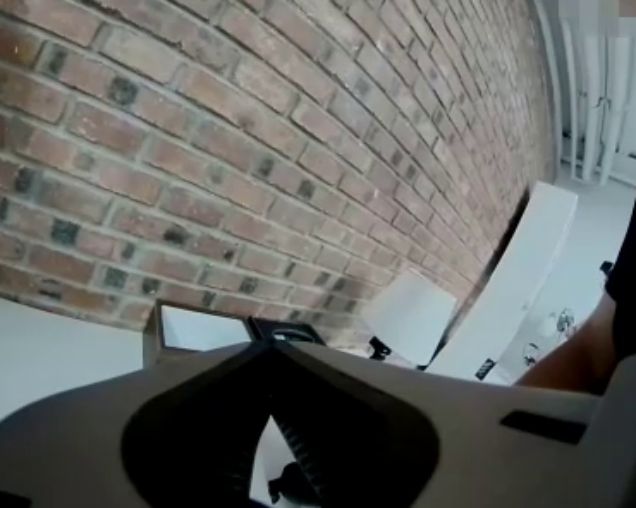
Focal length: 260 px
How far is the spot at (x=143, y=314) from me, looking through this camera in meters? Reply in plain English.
Around 0.438 meters.
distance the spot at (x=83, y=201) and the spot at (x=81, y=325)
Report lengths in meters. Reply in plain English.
Straight line: 0.243 meters.
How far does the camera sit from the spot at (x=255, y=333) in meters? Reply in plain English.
Approximately 0.554 meters.
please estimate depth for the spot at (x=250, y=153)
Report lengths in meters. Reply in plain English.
Around 0.407 meters.
